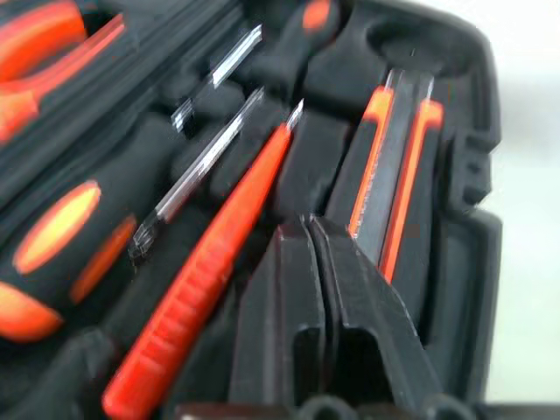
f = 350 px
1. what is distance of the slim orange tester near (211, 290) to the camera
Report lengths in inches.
The z-distance from the camera to the slim orange tester near (211, 290) is 3 in.
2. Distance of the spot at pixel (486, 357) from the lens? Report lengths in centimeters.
The spot at pixel (486, 357) lies at roughly 10 cm from the camera.
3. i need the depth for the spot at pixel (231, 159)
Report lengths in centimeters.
The spot at pixel (231, 159) sits 12 cm from the camera.
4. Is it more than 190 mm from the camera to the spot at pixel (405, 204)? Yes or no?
no
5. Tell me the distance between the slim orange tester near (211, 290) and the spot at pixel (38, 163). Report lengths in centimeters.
The Euclidean distance from the slim orange tester near (211, 290) to the spot at pixel (38, 163) measures 7 cm.
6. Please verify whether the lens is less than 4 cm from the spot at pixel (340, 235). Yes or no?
no
